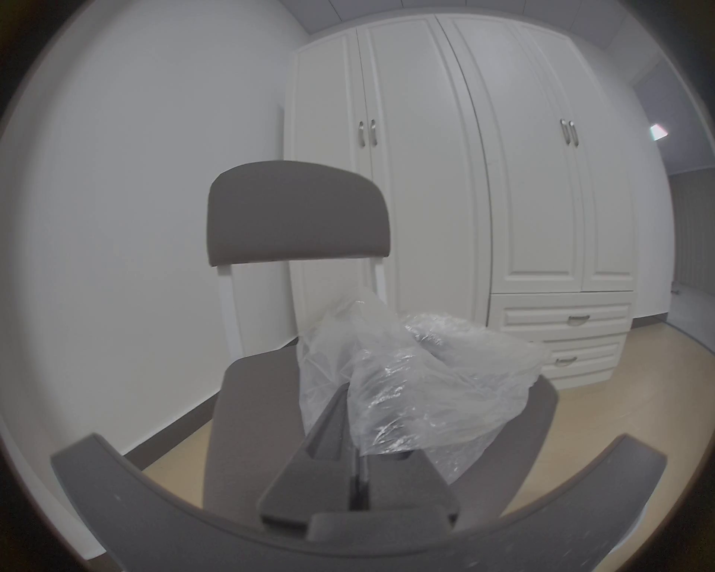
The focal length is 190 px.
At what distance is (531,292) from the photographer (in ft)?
1.737

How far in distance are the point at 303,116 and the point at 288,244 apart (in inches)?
30.20

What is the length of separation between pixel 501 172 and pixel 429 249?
37.2 cm

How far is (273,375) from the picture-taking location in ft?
0.833

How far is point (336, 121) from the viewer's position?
2.067 feet

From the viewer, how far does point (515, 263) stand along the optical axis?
0.538 metres

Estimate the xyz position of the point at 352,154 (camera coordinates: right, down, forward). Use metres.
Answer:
(-0.019, -0.501, 0.642)

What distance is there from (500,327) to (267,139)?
1439mm

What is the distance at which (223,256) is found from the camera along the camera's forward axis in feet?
0.943

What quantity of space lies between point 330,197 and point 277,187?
0.346ft

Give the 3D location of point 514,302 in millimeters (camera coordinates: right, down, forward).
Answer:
(547, 56, 555)

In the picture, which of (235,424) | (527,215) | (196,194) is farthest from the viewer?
(196,194)

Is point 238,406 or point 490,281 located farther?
point 490,281

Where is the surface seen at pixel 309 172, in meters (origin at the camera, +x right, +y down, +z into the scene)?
(-0.097, -0.233, 0.351)

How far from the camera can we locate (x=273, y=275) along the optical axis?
1014 millimetres

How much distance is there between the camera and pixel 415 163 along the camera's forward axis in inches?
22.89

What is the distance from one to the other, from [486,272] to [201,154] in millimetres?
1179

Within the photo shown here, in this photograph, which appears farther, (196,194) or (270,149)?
(270,149)

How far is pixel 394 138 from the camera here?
582 millimetres

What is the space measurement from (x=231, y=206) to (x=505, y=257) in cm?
76.3

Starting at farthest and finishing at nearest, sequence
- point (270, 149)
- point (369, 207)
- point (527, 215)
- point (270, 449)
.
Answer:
point (270, 149) > point (527, 215) > point (369, 207) > point (270, 449)

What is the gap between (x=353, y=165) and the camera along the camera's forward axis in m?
0.650
